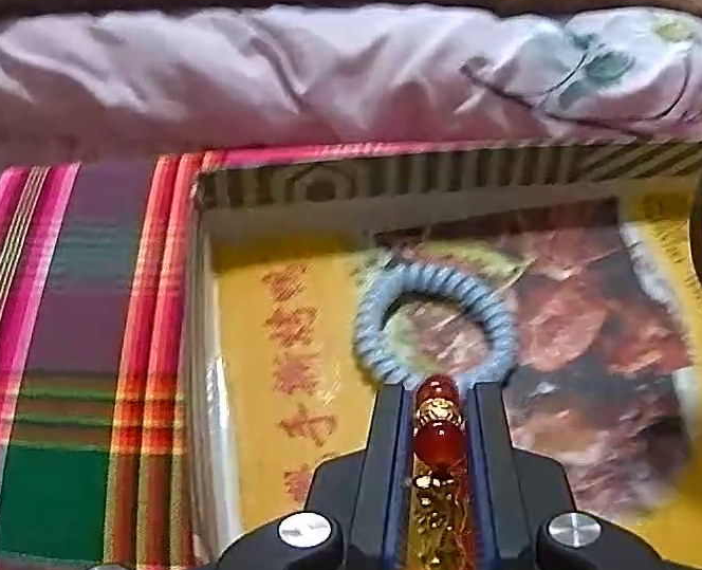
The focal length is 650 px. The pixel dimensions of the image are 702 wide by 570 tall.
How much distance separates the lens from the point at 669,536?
0.550ft

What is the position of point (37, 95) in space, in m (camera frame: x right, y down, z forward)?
(-0.223, -0.126, 0.404)

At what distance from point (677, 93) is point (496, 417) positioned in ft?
1.418

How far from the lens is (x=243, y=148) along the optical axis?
44.4 cm

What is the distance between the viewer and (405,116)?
43.0 cm

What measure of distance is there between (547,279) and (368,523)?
6.65 inches

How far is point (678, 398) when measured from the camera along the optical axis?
0.651 feet

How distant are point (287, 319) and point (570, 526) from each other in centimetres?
15.5

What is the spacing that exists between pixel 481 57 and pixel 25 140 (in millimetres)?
334

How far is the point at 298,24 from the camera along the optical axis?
43.1 centimetres

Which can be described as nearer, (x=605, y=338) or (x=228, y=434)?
(x=228, y=434)

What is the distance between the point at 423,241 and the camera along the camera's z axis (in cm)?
24.3

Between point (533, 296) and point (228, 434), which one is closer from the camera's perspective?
point (228, 434)

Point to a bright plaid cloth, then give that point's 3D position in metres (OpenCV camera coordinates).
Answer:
[7,424], at (-0.115, 0.047, 0.191)

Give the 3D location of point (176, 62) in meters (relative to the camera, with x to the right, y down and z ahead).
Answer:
(-0.123, -0.148, 0.415)

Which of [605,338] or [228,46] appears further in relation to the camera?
[228,46]

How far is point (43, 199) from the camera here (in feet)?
0.838

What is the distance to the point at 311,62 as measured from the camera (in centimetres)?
42.3
